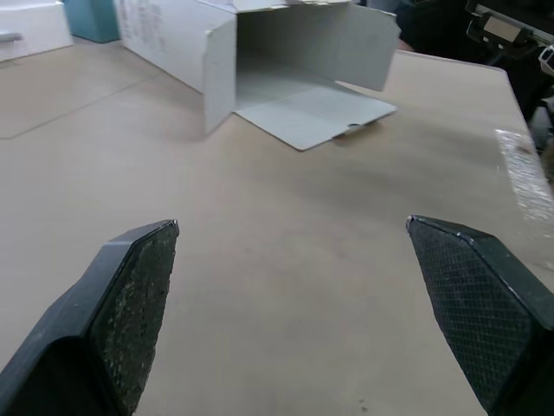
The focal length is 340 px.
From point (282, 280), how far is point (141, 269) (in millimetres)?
100

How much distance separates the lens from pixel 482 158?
29.6 centimetres

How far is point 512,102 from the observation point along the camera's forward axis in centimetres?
41.7

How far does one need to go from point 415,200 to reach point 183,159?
163 millimetres

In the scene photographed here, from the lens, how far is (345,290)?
16.5 centimetres

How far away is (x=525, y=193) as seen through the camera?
257 mm

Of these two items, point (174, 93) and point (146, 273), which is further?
point (174, 93)

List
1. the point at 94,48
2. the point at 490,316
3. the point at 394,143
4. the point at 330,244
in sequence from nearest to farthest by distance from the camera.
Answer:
the point at 490,316, the point at 330,244, the point at 394,143, the point at 94,48

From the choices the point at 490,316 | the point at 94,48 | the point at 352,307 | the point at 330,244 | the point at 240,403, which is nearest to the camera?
the point at 490,316

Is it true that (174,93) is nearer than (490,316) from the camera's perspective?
No

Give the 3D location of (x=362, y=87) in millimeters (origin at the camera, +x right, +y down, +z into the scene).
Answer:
(97, -138, 397)

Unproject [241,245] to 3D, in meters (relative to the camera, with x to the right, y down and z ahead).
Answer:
(-0.020, 0.021, 0.181)

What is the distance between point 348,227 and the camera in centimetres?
20.3

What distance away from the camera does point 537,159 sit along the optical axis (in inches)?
11.96

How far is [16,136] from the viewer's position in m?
0.239

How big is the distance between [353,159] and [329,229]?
0.091m

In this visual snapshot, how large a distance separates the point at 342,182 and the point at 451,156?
11.7 cm

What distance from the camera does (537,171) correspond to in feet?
0.940

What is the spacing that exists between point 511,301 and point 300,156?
211mm

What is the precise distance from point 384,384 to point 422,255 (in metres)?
0.059

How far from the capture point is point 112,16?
16.53 inches

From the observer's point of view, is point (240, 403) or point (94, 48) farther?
point (94, 48)

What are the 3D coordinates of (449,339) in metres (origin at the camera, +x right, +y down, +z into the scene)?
(0.040, 0.031, 0.080)
